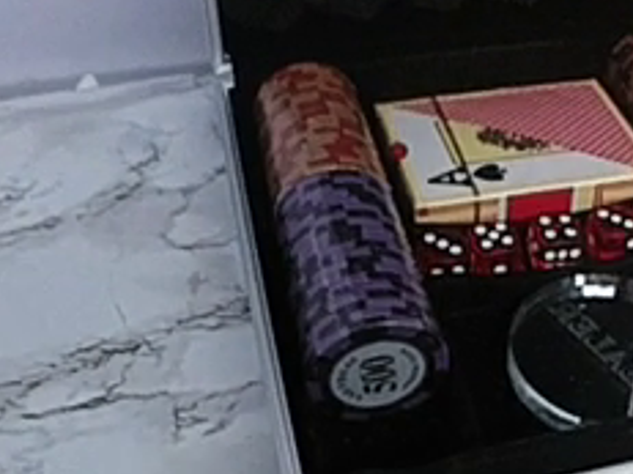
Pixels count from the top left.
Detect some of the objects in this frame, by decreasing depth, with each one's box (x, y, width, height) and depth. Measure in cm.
red die: [526, 214, 58, 57]; 29.6 cm
red die: [469, 222, 54, 55]; 29.4 cm
red die: [414, 227, 57, 50]; 29.3 cm
purple poker chip: [277, 173, 172, 243]; 24.1 cm

